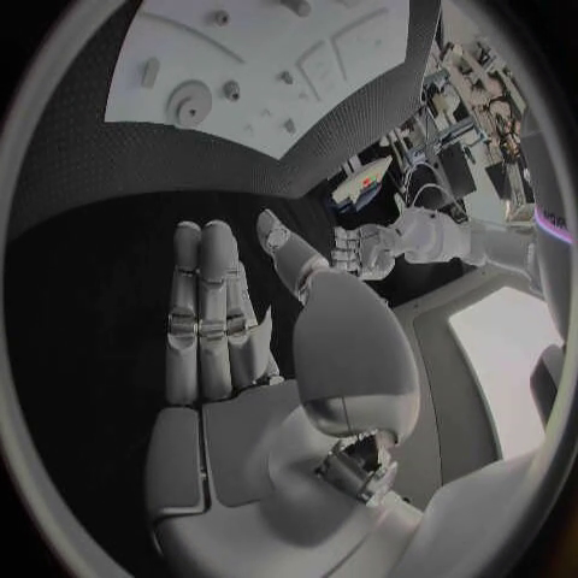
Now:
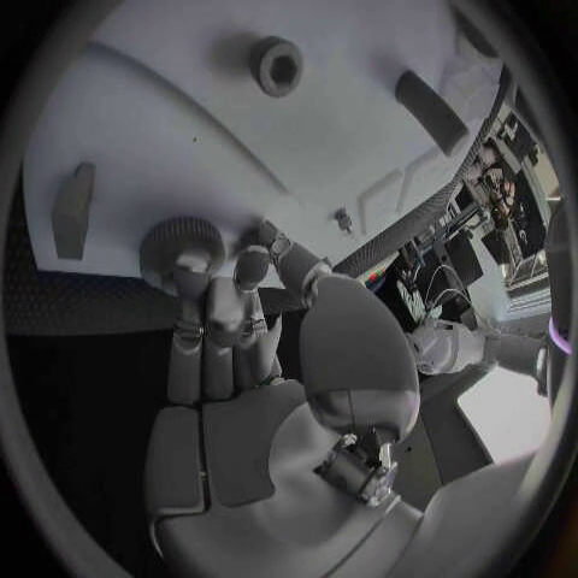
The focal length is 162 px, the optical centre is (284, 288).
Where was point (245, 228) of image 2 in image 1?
[223, 86]
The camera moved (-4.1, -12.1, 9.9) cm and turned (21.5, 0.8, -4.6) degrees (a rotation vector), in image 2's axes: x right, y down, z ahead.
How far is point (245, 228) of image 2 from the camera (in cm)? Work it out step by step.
Same point in image 1: (223, 86)
Lens distortion: too large to triangulate
Depth ≈ 11.8 cm
